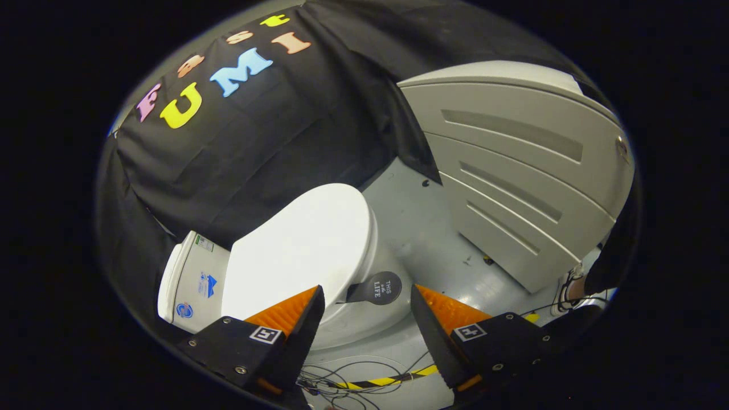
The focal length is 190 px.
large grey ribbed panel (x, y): (512, 176)
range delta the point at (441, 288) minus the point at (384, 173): -581 mm
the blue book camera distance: not in frame
